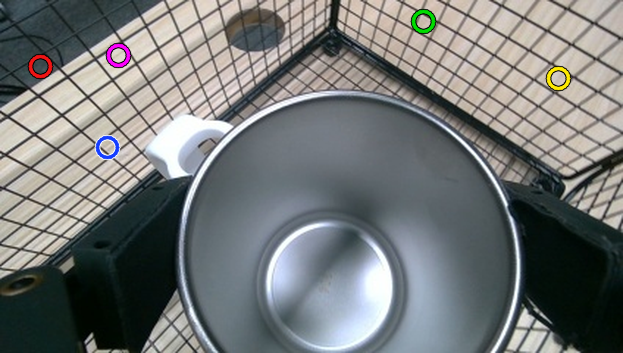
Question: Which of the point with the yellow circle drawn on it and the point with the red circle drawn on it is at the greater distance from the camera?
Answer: Looking at the point with the yellow circle drawn on it and the point with the red circle drawn on it, the one further back is the point with the red circle drawn on it.

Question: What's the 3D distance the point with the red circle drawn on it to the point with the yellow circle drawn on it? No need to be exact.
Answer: In the real scene, the point with the red circle drawn on it and the point with the yellow circle drawn on it are separated by 132 centimeters, point to point.

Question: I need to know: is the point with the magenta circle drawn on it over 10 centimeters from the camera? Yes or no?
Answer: yes

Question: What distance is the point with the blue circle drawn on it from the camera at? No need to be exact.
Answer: In this image, the depth of the point with the blue circle drawn on it is roughly 22 centimeters.

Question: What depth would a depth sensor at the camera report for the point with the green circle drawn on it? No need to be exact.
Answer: The range from the camera to the point with the green circle drawn on it is 28 centimeters.

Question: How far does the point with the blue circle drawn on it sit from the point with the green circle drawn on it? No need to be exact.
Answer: The real-world distance between the point with the green circle drawn on it and the point with the blue circle drawn on it is approximately 27 centimeters.

